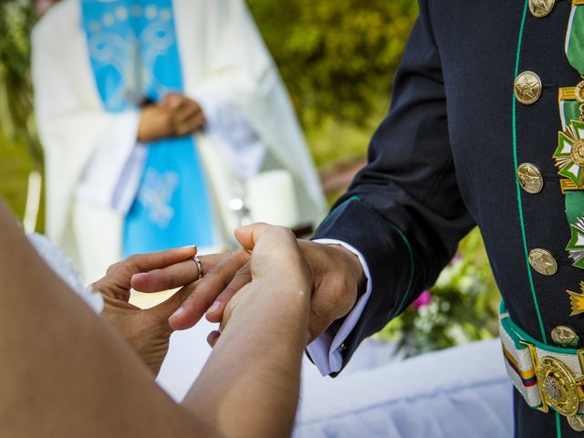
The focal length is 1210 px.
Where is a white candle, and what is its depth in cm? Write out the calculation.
Location: (273, 198)
Endpoints: (258, 173), (288, 226)
Span in the image = sqrt((288 - 258)^2 + (226 - 173)^2) = 61 px
Real span: about 13.0 cm
Depth = focal length * real span / span in the image = 1210 * 13.0 / 61 = 257.9 cm
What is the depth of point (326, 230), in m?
1.422
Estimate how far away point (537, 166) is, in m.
1.199
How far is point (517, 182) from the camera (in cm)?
122.0
